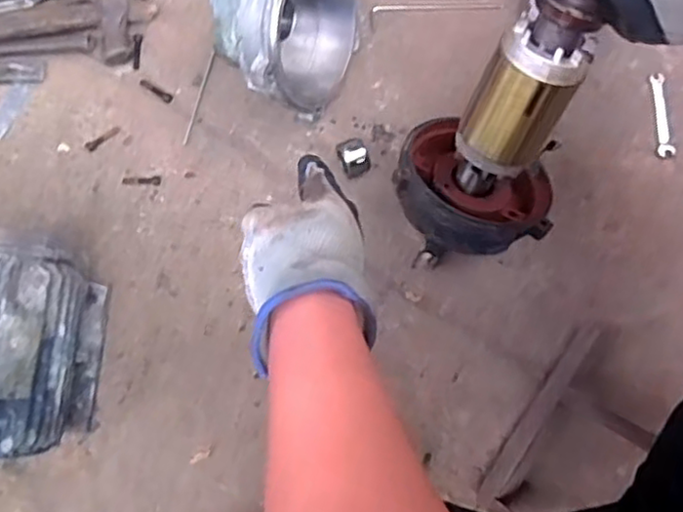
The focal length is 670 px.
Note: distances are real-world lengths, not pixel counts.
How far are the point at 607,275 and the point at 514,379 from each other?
0.588 feet

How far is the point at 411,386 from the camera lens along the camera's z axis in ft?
2.691

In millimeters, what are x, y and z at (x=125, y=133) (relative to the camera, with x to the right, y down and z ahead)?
(-281, -160, 847)

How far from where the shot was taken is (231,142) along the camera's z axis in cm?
85.2

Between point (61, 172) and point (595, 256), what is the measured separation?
27.00 inches

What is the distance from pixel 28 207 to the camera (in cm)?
82.9

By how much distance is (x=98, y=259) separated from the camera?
82.1 cm

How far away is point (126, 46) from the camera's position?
2.781 ft

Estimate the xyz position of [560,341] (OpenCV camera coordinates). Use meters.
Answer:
(0.267, 0.104, 0.839)

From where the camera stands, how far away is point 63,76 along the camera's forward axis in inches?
33.59

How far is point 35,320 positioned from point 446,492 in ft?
1.659

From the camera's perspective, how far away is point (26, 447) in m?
0.657

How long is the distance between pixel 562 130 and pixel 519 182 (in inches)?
7.84

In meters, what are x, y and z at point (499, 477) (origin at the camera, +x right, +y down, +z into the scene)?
(0.180, 0.253, 0.796)

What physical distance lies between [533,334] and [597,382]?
9.1 cm

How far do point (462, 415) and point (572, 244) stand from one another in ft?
0.842

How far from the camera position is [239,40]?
28.76 inches

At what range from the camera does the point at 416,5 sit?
0.904 m
